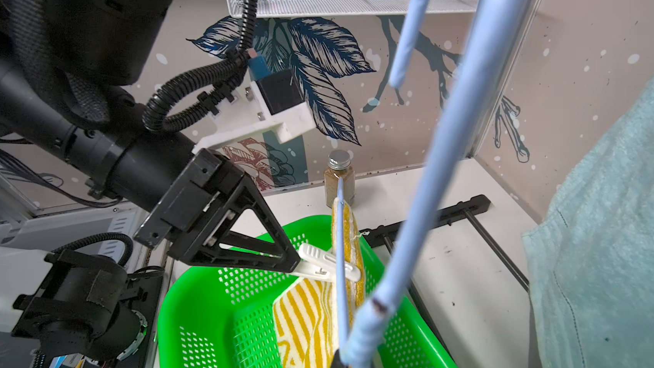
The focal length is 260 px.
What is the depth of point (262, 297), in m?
0.411
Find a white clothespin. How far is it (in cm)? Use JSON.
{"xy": [316, 267], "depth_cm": 22.2}
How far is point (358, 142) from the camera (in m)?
0.646
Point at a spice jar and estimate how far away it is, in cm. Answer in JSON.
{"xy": [339, 169], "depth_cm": 48.1}
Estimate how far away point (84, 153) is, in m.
0.153
